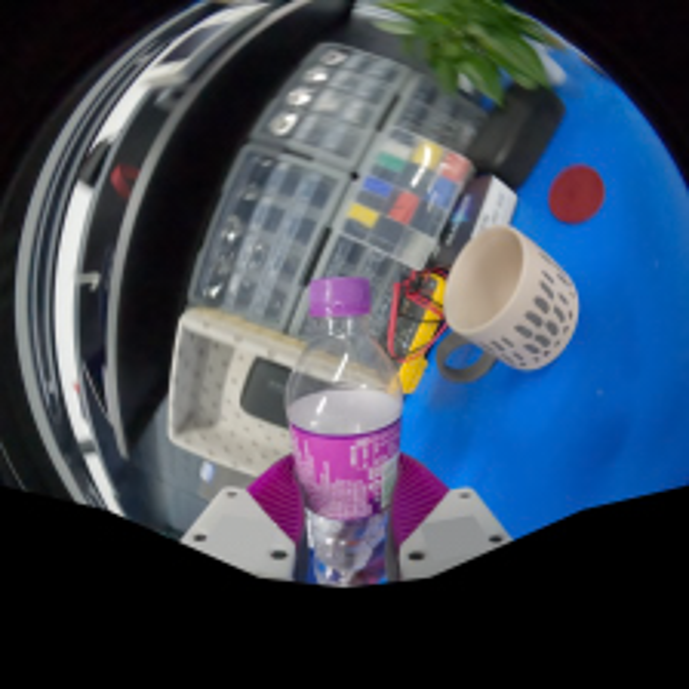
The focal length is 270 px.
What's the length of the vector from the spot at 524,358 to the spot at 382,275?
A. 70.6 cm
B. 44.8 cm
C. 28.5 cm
C
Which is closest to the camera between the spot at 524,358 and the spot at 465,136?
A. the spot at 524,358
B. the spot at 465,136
A
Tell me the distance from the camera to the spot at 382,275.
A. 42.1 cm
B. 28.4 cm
A
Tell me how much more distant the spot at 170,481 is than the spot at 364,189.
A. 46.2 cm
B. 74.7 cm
A
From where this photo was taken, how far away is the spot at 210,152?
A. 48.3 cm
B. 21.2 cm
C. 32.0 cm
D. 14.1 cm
C
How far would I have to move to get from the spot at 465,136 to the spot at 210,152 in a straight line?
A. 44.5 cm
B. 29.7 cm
A
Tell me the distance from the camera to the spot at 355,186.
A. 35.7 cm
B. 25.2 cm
A
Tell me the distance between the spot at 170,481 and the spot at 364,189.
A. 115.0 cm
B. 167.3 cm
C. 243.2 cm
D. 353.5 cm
A
